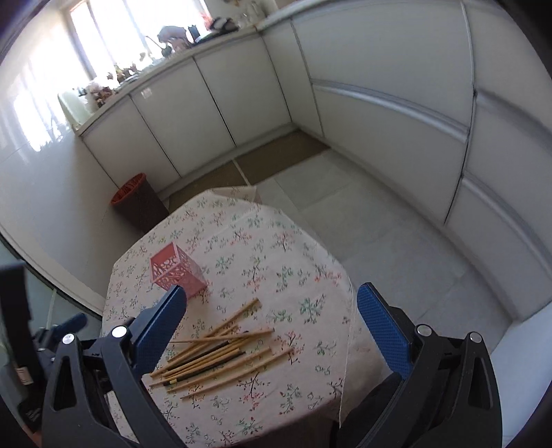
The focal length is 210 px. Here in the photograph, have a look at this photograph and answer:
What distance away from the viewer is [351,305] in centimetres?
31.6

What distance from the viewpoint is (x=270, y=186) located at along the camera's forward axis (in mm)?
1023

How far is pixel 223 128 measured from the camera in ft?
3.781

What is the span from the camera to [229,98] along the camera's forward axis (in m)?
1.039

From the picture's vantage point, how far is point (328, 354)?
27.3cm

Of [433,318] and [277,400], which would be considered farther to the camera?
[433,318]

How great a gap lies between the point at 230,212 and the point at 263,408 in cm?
46.8

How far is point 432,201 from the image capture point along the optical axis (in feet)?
1.691

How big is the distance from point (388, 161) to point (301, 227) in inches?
16.10

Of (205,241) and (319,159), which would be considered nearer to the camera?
(205,241)

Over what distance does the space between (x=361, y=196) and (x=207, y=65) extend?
1.037m

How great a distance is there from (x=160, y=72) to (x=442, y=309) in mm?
1554

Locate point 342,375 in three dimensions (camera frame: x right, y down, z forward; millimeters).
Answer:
(102, 216, 244)

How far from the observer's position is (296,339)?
30.4 cm

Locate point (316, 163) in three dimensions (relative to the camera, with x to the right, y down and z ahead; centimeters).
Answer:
(22.4, -32.8, 103.1)

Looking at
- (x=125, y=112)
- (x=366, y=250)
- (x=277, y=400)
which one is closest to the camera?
(x=277, y=400)

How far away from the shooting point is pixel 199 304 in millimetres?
406

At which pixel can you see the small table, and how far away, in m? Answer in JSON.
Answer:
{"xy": [311, 345], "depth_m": 0.291}

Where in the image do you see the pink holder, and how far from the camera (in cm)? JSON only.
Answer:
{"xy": [176, 272], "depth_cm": 36.4}
